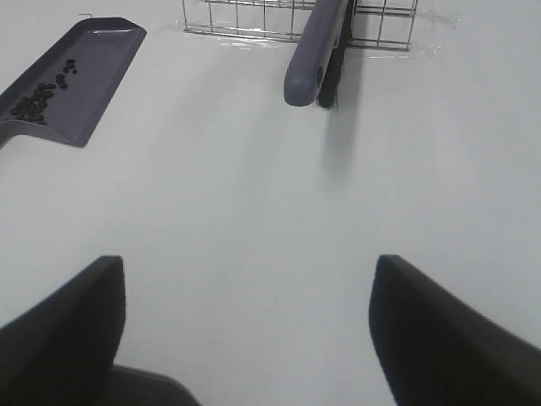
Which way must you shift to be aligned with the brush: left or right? Measured against the claw, the brush lies right.
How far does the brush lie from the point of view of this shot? In camera coordinates, the brush has a depth of 378 mm.
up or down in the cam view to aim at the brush Per the wrist feed, pointing the jaws at the brush needs a move up.
